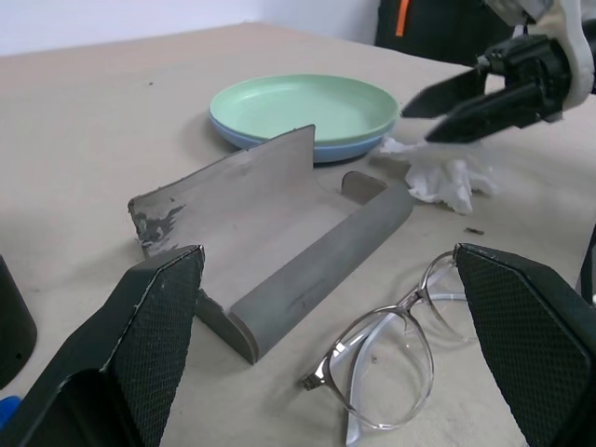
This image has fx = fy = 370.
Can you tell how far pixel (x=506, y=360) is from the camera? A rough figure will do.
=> around 8 cm
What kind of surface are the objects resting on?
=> A light beige tabletop
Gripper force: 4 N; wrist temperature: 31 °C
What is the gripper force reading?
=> 4 N
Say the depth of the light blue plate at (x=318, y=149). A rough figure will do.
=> around 31 cm
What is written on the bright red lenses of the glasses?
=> The lenses of the glasses are clear, not bright red, and no writing is visible on them.
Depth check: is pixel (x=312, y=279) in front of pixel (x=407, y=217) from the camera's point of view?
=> yes
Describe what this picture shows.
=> A pair of glasses, a grey open holder, stacked green and blue plates and a crumpled white tissue lie on a table, with black gripper fingers at the bottom edges and another robot gripper at the upper right.
